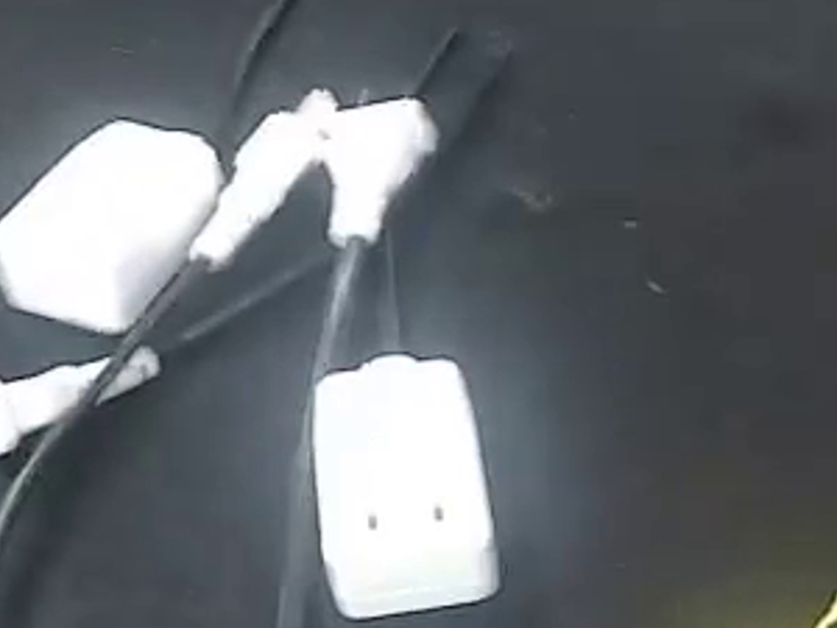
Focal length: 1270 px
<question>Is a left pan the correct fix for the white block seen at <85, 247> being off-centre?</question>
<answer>Yes.</answer>
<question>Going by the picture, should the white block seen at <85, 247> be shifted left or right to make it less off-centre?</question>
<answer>Right.</answer>
